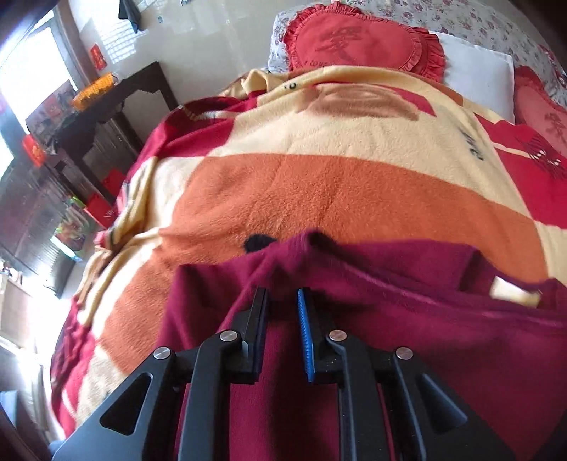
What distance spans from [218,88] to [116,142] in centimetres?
127.6

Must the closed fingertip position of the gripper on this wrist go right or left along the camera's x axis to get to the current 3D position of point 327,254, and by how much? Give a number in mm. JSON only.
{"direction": "right", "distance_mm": 21}

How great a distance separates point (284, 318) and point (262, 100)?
0.273m

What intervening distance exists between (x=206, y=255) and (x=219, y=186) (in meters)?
0.061

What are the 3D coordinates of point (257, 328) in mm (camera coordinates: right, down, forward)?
(-11, 36, 82)

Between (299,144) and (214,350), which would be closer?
(214,350)

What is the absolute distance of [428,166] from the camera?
0.428ft

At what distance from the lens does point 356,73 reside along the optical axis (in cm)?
21.4

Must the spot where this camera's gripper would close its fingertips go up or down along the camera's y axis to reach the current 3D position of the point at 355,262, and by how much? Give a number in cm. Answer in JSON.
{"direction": "up", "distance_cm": 2.4}

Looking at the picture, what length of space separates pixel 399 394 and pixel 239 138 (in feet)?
0.836

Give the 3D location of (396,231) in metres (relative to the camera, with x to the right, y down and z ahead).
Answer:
(0.068, -0.004, 0.120)

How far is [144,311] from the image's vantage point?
0.153 m

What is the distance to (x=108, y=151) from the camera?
4.740ft

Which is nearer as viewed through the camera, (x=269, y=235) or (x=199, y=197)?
(x=269, y=235)

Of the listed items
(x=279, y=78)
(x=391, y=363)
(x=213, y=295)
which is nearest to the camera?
(x=391, y=363)

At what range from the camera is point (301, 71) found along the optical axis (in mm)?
286

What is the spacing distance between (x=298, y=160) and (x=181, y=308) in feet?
0.451

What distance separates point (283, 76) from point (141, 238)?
0.321m

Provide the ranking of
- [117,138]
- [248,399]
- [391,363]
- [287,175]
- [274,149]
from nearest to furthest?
[391,363] < [248,399] < [287,175] < [274,149] < [117,138]

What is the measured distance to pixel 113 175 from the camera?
1.013 meters

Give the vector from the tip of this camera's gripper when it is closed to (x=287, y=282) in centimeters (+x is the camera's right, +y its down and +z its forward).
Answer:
(0.1, -1.4, -1.7)

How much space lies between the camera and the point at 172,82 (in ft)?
3.494

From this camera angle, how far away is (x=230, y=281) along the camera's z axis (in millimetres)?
140

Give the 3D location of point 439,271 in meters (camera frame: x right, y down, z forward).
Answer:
(0.080, 0.017, 0.091)

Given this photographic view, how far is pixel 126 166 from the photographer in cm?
168.0

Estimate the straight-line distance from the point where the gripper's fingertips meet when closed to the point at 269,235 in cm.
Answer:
4.3
